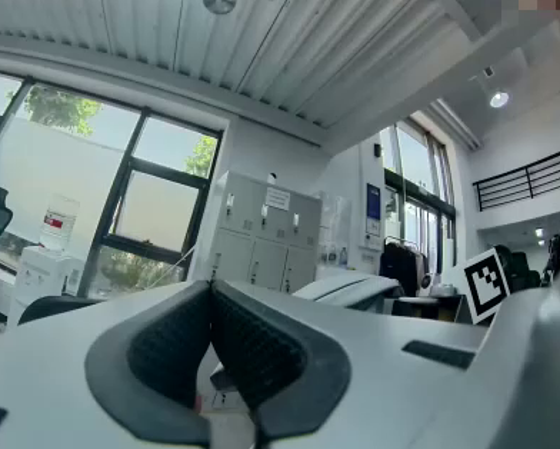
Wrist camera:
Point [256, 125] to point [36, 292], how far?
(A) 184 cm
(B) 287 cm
B

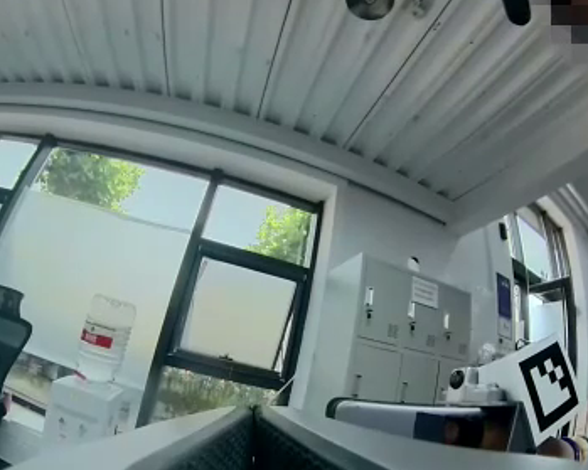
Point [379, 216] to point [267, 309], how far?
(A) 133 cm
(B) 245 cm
A

